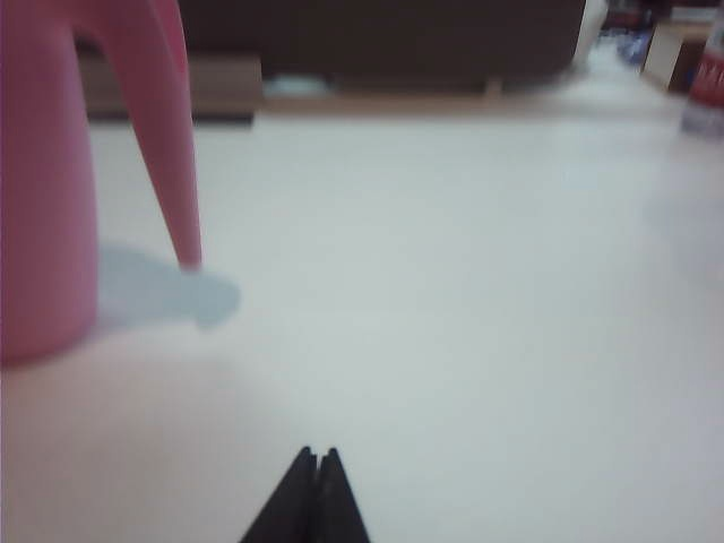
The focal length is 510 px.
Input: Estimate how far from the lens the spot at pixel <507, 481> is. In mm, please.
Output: Around 245 millimetres.
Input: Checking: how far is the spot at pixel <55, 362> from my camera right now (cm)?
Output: 30.7 centimetres or so.
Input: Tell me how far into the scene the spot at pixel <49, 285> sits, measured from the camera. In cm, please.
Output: About 29.1 centimetres from the camera.
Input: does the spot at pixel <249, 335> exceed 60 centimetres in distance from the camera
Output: nope
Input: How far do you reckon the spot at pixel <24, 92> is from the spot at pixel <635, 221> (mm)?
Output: Close to 443 millimetres.
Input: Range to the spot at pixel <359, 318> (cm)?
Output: 34.0 centimetres from the camera.
